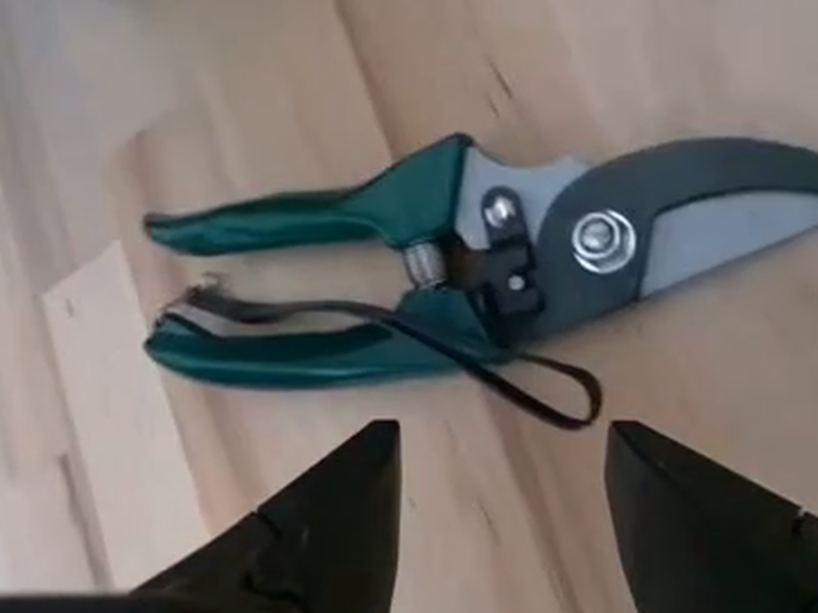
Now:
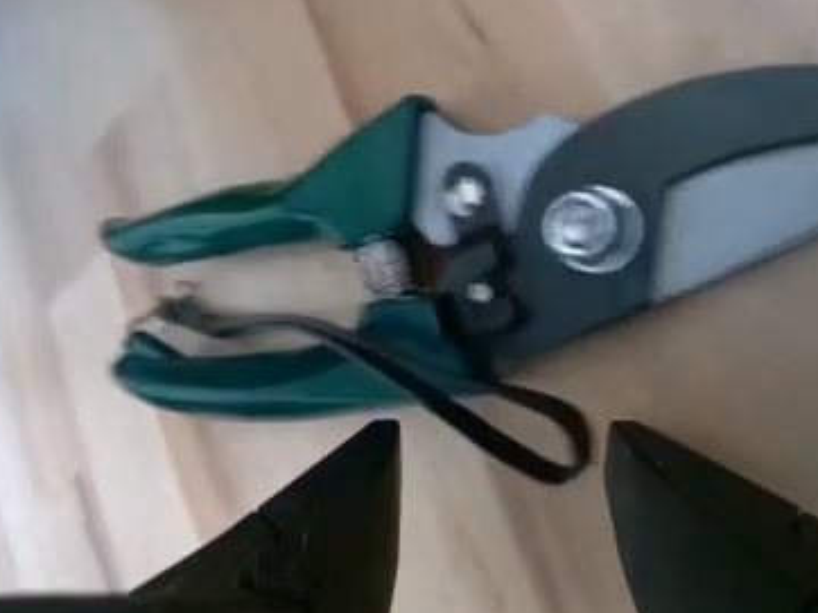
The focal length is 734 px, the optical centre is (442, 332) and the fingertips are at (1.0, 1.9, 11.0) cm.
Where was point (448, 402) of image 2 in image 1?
[479, 367]
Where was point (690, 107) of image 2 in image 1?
[676, 160]
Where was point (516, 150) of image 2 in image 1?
[543, 180]
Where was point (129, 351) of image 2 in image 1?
[160, 330]
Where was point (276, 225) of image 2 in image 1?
[332, 225]
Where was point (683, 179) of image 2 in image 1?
[669, 210]
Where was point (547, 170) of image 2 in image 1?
[566, 197]
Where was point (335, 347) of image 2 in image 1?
[383, 325]
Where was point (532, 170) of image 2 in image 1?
[555, 196]
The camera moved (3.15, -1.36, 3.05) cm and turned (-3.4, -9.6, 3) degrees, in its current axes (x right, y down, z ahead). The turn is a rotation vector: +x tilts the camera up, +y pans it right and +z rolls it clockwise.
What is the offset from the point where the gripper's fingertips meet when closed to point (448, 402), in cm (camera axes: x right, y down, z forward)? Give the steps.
Match in image 1: (479, 367)
Lens distortion: small
Corrected for the turn = (479, 367) rotated by (3.4, 9.6, -3) degrees = (605, 318)
Parallax in x = 605 - 448 = 157 px
Pixels from centre = 605 - 442 = 163 px
Depth = (focal length × move right - pixels from centre × move ahead) / parallax = (734 × 3.15 - 163 × 3.05) / 157 = (2312.1 - 497.15) / 157 = 1814.95 / 157 = 11.6 cm
Right of the camera = (x - centre x) × depth / focal length = (448 - 442) × 11.6 / 734 = 0.1 cm
Down from the camera = (y - centre y) × depth / focal length = (402 - 332) × 11.6 / 734 = 1.1 cm
From the fingertips = (right, down, depth) - fingertips = (0.1, 1.1, 11.6) - (1.0, 1.9, 11.0) = (-0.9, -0.8, 0.6) cm
If I closed now, would that point be between the fingertips? maybe
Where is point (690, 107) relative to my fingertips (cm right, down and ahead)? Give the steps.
Match in image 1: (676, 160)
Lens distortion: small
Corrected for the turn = (676, 160) rotated by (3.4, 9.6, -3) degrees = (814, 82)
Parallax in x = 814 - 690 = 124 px
Pixels from centre = 814 - 442 = 372 px
Depth = (focal length × move right - pixels from centre × move ahead) / parallax = (734 × 3.15 - 372 × 3.05) / 124 = (2312.1 - 1134.6) / 124 = 1177.5 / 124 = 9.5 cm
Right of the camera = (x - centre x) × depth / focal length = (690 - 442) × 9.5 / 734 = 3.2 cm
Down from the camera = (y - centre y) × depth / focal length = (107 - 332) × 9.5 / 734 = -2.9 cm
From the fingertips = (right, down, depth) - fingertips = (3.2, -2.9, 9.5) - (1.0, 1.9, 11.0) = (2.2, -4.8, -1.5) cm
If I closed now, would that point be between the fingertips? no
